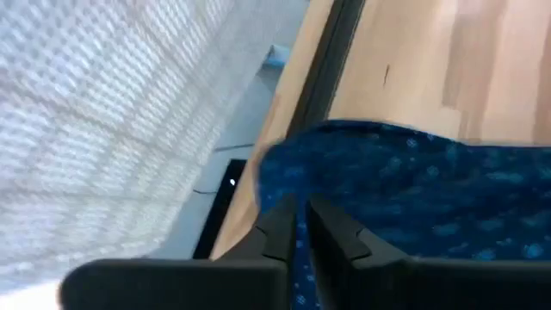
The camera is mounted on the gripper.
The camera is separated from the spot at pixel (x=430, y=48) by 20.3 cm.
When the spot at pixel (x=331, y=289) and the spot at pixel (x=511, y=219) are compared by camera distance, the farther is the spot at pixel (x=511, y=219).
The 3D distance between the spot at pixel (x=341, y=98) and the spot at pixel (x=430, y=48) comes to 7.5 cm.
The spot at pixel (x=445, y=54) appears at a camera distance of 20.0 cm.
From the lens, the spot at pixel (x=341, y=98) is about 20.6 cm away.
A string stretched from the spot at pixel (x=446, y=129) to the spot at pixel (x=511, y=219) would measure 6.5 cm.
